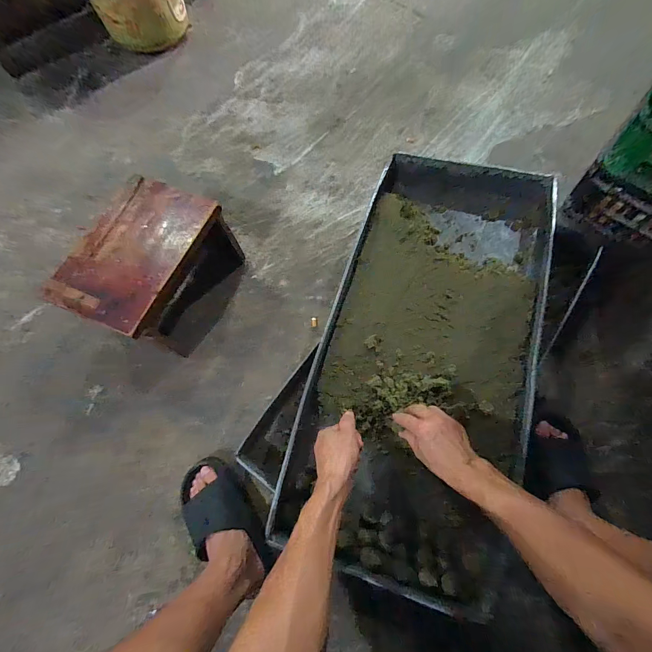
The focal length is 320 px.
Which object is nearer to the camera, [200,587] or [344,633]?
[200,587]

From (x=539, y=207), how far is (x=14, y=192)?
149.5 centimetres

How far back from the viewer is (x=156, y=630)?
36.1 centimetres

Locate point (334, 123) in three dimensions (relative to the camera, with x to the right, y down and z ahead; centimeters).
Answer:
(3.1, -62.6, 103.4)

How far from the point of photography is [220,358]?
0.749m

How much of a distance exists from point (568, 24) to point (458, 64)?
48.2 centimetres

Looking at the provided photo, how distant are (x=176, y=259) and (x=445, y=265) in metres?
0.546

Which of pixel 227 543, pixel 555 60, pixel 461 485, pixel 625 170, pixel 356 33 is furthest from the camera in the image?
pixel 356 33

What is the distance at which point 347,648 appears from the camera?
52.4 centimetres

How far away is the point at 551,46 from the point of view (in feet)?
3.640

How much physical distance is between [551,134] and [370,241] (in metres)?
0.726

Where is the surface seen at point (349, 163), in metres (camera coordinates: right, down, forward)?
(0.072, -0.470, 0.958)

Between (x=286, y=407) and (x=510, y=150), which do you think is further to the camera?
(x=510, y=150)

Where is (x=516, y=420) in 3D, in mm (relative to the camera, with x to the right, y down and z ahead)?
(326, 162, 516)

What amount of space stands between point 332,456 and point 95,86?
5.037 ft

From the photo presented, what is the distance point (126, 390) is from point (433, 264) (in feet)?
2.496

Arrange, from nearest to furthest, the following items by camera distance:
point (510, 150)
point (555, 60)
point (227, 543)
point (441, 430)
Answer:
point (441, 430) → point (227, 543) → point (510, 150) → point (555, 60)

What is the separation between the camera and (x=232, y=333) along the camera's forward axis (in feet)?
2.529

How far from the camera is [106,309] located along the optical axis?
62.1 cm

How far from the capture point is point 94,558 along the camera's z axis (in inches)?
25.23

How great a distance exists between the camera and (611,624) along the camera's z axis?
0.231m

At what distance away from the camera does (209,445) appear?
2.241ft

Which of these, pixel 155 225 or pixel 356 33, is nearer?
pixel 155 225
